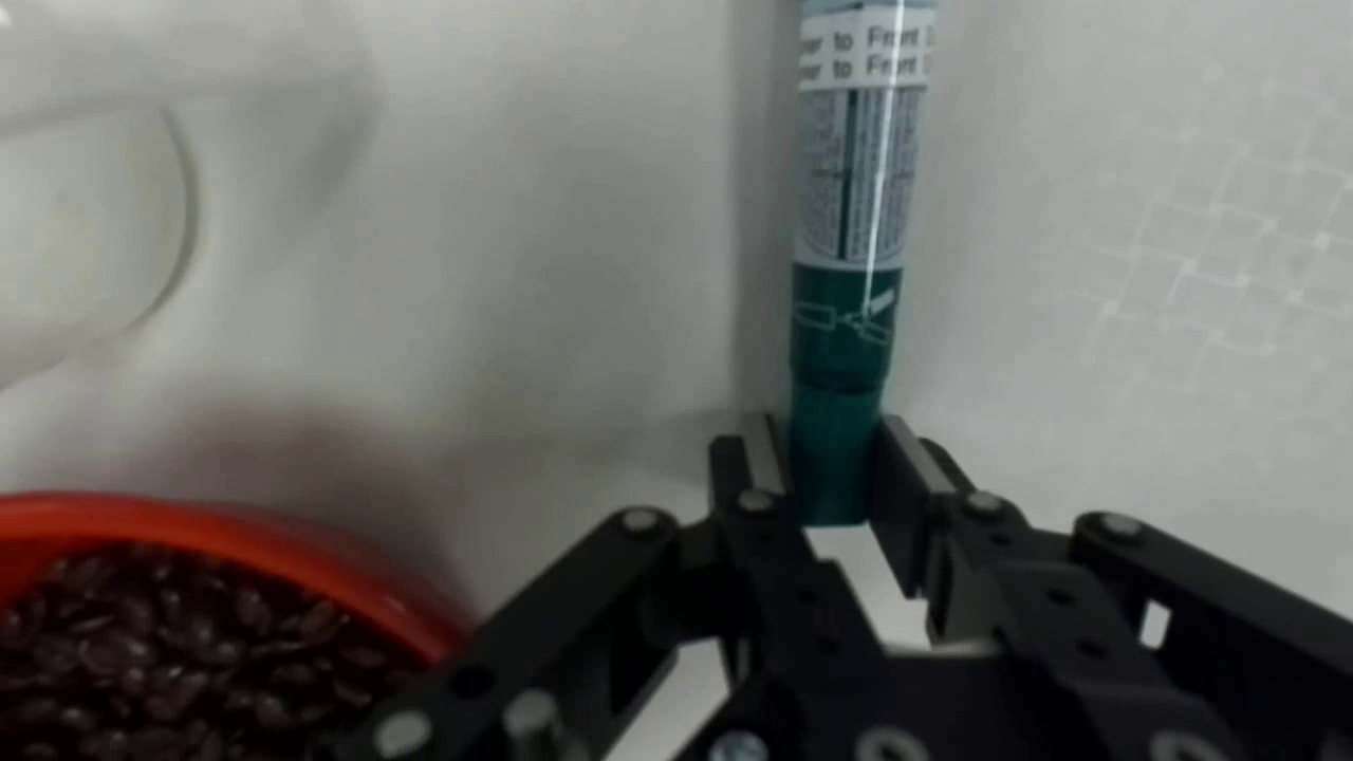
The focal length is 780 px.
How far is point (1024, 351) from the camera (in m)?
0.16
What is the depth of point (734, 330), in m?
0.16
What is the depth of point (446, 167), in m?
0.15
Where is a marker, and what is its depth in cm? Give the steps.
Pixel: (854, 202)
Opposite edges: (794, 259), (902, 263)
Span in pixels = sqrt((902 - 794)^2 + (263 - 259)^2) = 108 px
Actual span ≈ 1.9 cm
Depth = focal length * actual span / span in pixels = 780 * 1.9 / 108 = 13.7 cm
